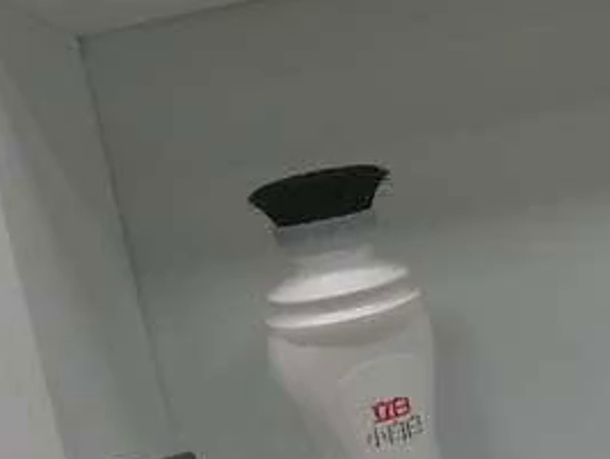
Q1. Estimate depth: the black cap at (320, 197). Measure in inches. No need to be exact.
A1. I'd say 9 in.

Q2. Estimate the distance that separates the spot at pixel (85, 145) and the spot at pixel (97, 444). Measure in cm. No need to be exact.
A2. About 9 cm, straight-line.

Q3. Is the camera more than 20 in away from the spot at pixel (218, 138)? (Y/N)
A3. N

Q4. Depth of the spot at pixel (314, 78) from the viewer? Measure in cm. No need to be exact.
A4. Close to 29 cm.

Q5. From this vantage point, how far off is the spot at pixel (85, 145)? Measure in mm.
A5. The camera is 271 mm from the spot at pixel (85, 145).

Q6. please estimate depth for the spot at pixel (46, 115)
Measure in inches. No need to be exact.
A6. The depth is 9 in.

